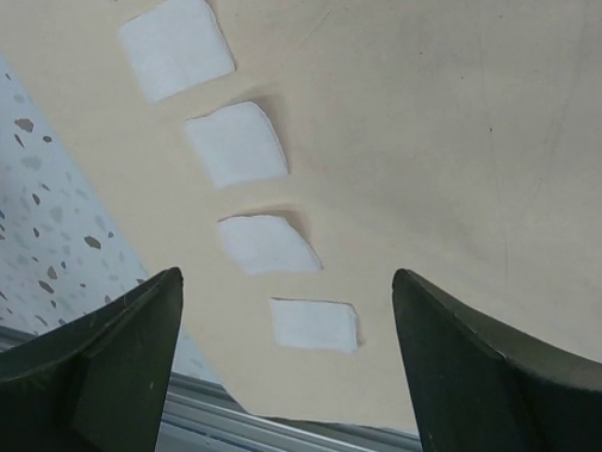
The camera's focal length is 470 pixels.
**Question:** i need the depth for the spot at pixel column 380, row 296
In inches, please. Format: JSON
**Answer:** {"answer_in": 12.3}

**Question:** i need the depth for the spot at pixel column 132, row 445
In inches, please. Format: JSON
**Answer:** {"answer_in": 4.0}

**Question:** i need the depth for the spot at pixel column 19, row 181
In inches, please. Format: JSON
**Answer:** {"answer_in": 16.2}

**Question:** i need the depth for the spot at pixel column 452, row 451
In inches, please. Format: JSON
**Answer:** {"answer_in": 3.7}

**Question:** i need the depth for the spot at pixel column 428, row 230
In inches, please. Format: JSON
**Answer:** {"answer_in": 10.5}

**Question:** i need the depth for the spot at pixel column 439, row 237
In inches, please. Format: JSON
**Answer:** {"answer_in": 10.5}

